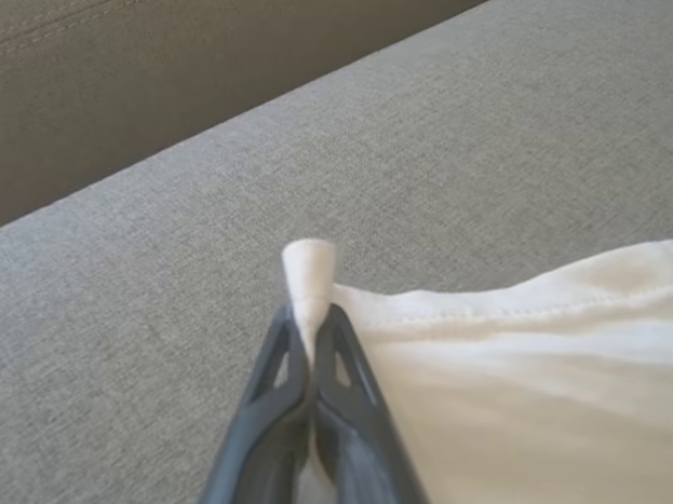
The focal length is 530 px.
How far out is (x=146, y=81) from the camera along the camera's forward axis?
28.8 centimetres

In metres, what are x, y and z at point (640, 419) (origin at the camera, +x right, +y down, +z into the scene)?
(0.075, 0.041, 0.131)

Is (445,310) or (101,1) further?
(101,1)

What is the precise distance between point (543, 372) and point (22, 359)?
12.9 centimetres

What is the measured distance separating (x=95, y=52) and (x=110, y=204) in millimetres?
151

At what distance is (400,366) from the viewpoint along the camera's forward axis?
132mm

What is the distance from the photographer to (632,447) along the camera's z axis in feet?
0.42

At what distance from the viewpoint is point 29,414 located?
115mm

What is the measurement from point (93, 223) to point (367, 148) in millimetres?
88

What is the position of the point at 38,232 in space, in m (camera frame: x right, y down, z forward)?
(-0.089, -0.006, 0.152)

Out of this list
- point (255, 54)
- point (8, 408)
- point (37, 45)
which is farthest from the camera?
point (255, 54)

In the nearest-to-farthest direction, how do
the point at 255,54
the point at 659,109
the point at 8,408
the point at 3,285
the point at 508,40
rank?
the point at 8,408
the point at 3,285
the point at 659,109
the point at 508,40
the point at 255,54

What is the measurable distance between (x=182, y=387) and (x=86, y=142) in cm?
20.5

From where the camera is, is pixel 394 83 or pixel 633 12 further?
pixel 633 12

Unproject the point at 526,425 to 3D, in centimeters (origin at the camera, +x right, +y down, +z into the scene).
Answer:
(4.6, 4.2, 12.9)

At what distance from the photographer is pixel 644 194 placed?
0.16 meters

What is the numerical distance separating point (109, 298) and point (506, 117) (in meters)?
0.14

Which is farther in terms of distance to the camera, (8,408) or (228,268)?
(228,268)

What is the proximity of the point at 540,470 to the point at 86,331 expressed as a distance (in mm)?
116

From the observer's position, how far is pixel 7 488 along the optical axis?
10.5cm

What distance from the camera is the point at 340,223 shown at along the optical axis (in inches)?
6.07

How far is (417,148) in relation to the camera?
173 mm

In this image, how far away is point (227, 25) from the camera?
0.31m
